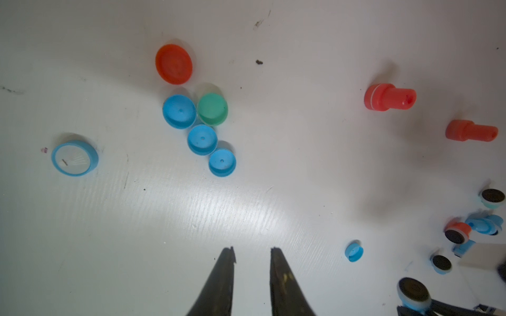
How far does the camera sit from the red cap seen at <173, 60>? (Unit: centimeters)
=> 13.8 cm
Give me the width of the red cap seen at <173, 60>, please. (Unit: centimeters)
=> 2.6 cm
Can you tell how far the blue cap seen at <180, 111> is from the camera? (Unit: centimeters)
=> 14.9 cm
